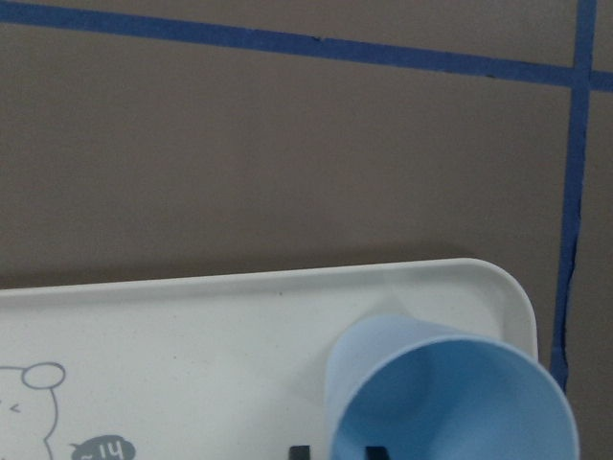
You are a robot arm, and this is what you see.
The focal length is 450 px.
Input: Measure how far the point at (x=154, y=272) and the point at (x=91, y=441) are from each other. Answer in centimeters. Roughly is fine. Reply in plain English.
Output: Best guess: 8 cm.
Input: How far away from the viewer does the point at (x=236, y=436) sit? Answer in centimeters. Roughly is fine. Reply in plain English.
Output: Somewhere near 21 cm.
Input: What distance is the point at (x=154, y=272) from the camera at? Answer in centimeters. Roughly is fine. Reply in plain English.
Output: That's 21 cm.
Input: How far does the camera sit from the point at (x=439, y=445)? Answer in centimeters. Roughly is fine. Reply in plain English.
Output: 20 cm or so.
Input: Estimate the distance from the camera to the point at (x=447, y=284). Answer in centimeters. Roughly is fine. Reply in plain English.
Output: Somewhere near 21 cm.
